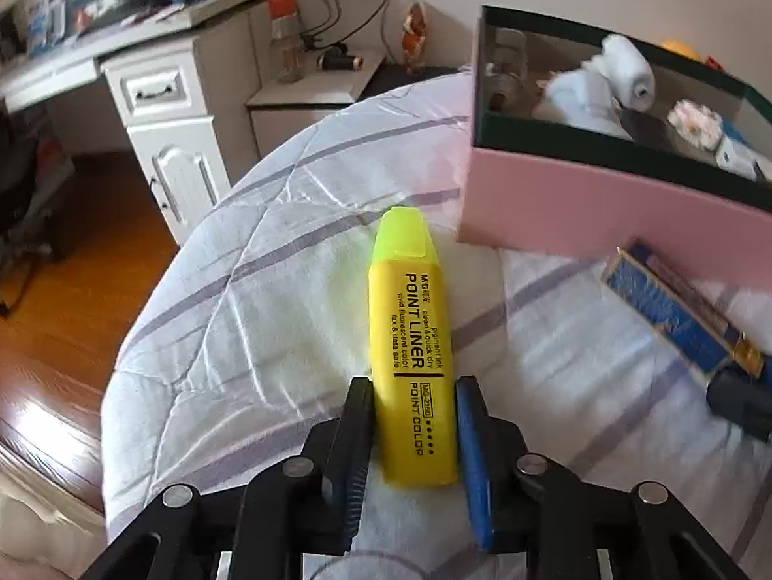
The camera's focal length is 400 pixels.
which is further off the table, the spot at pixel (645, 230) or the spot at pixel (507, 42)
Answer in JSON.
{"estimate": "spot at pixel (507, 42)"}
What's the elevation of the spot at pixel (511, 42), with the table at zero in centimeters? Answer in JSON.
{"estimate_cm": 4.8}
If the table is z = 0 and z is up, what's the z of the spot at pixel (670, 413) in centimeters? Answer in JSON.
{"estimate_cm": 0.0}
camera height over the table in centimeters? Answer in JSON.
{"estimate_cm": 11.2}
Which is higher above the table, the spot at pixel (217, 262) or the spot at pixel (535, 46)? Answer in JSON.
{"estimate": "spot at pixel (535, 46)"}
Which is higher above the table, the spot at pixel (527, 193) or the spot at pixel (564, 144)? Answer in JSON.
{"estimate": "spot at pixel (564, 144)"}
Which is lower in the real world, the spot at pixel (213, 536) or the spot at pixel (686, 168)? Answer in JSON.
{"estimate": "spot at pixel (213, 536)"}
